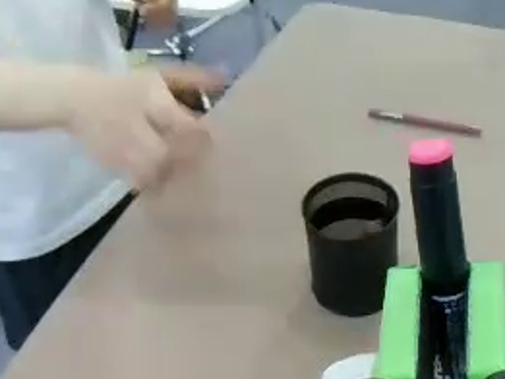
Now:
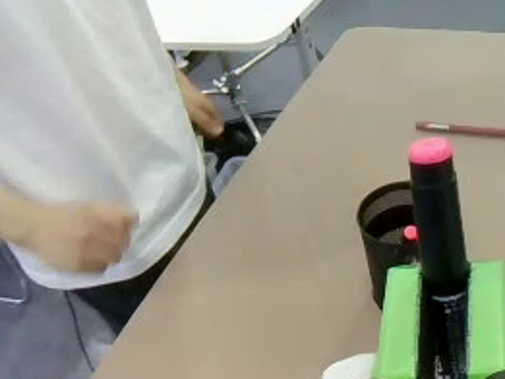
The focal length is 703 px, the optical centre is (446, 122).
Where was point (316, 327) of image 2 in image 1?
[254, 315]
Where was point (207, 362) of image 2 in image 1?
[141, 343]
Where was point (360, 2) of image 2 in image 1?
out of view
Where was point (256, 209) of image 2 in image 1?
[201, 186]
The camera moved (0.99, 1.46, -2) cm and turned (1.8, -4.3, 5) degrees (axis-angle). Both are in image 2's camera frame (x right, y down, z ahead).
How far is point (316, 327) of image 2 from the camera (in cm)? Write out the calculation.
Match in image 1: (254, 315)
Lens distortion: too large to triangulate
Depth by eye ~ 63.0 cm
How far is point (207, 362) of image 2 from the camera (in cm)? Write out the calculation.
Match in image 1: (141, 343)
Lens distortion: too large to triangulate
Depth by eye ~ 59.9 cm
